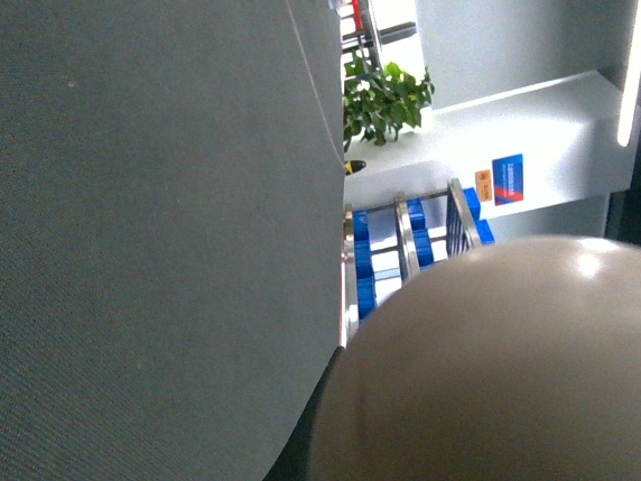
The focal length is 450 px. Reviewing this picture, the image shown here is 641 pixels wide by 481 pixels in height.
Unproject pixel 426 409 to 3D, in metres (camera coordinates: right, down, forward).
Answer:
(0.017, 0.027, 0.069)

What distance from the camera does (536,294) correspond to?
0.246 ft

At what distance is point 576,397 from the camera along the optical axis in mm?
63

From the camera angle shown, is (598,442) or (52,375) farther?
(52,375)

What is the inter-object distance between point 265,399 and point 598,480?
0.436m

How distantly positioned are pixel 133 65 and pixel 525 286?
365 mm

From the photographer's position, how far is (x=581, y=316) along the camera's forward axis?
2.73 inches

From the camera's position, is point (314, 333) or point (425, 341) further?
point (314, 333)

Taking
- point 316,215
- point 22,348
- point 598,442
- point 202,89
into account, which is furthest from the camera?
point 316,215

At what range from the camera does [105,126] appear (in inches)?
12.08

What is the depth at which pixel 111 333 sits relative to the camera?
263 mm

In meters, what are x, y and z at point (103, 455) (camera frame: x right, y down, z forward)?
(-0.114, 0.114, 0.236)

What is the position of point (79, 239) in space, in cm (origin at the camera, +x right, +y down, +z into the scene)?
(-13.5, 0.0, 25.7)

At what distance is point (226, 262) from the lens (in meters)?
0.449

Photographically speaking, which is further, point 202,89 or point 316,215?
point 316,215

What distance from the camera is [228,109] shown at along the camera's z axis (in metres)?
0.544

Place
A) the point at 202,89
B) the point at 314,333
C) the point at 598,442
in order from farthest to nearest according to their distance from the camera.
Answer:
the point at 314,333, the point at 202,89, the point at 598,442

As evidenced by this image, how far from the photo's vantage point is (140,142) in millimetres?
344

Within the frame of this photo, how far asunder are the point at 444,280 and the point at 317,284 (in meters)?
0.708

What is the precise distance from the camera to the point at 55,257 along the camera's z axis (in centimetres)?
23.8

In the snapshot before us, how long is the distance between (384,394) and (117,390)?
0.228 meters

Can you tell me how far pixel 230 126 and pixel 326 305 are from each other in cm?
38.7

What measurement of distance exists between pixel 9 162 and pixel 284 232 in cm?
44.7
